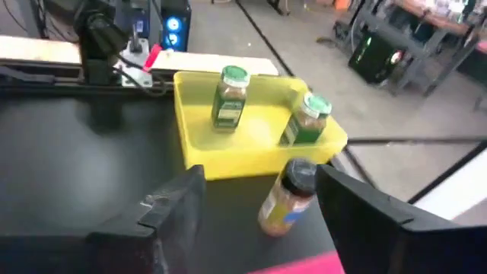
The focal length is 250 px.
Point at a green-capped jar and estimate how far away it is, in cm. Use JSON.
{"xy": [230, 94], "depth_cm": 37.5}
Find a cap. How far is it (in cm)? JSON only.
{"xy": [298, 183], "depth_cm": 25.1}
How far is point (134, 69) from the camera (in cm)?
44.3
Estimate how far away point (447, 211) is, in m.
1.11
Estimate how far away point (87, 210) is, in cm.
27.7
